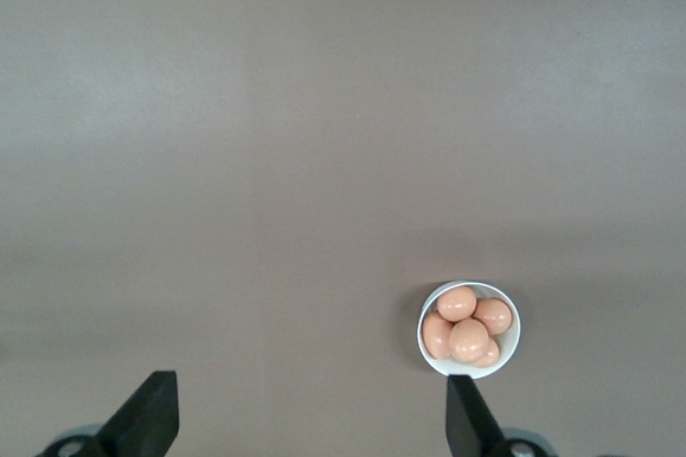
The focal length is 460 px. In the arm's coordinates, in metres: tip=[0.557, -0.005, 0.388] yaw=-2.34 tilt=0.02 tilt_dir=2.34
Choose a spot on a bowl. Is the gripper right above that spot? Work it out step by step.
Bowl: at (507, 340)
Where the gripper would land: (334, 223)
Offset right in the picture ≈ 0.196 m
Offset up in the picture ≈ -0.132 m
Picture right, in the arm's axes = (cos(yaw), sin(yaw)) = (cos(-2.34), sin(-2.34)) = (-0.696, -0.718)
Picture up, in the arm's axes = (-sin(yaw), cos(yaw)) = (0.718, -0.696)
Move = offset right * picture right + offset up * picture up = 0.196 * (-0.696, -0.718) + (-0.132) * (0.718, -0.696) = (-0.231, -0.049) m
Goal = tip + move = (0.557, -0.005) + (-0.231, -0.049) = (0.326, -0.054) m
Length of the move = sqrt((-0.231)^2 + (-0.049)^2) = 0.236 m
Lined up (within 0.02 m)? 0.236 >= 0.02, so no
